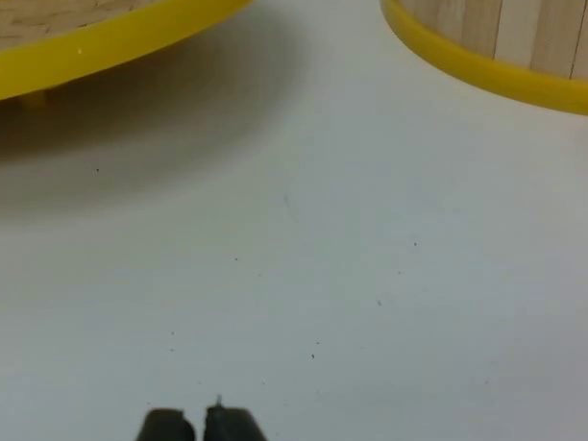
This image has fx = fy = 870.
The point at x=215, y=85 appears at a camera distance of 17.3 inches.
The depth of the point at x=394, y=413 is 11.2 inches.
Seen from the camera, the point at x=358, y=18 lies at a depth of 19.3 inches.
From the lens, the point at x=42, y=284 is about 13.0 inches away.
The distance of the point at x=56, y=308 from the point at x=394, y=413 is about 5.1 inches.
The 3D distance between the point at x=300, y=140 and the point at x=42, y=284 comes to 5.4 inches.
